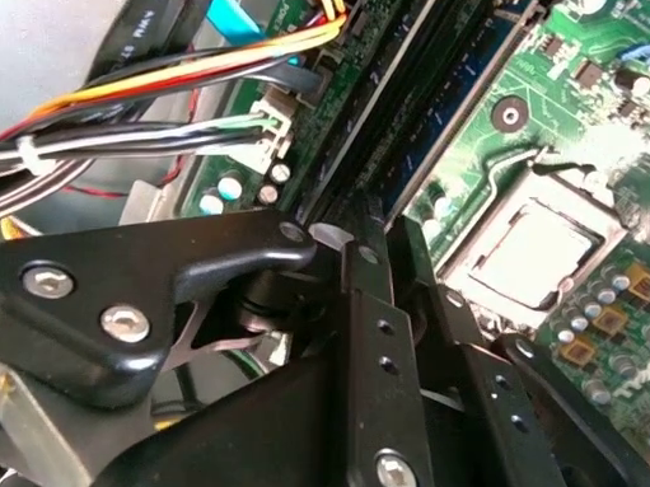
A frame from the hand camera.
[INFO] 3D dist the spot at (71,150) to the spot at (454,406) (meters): 0.102
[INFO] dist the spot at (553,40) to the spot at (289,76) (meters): 0.084
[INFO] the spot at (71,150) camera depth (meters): 0.120
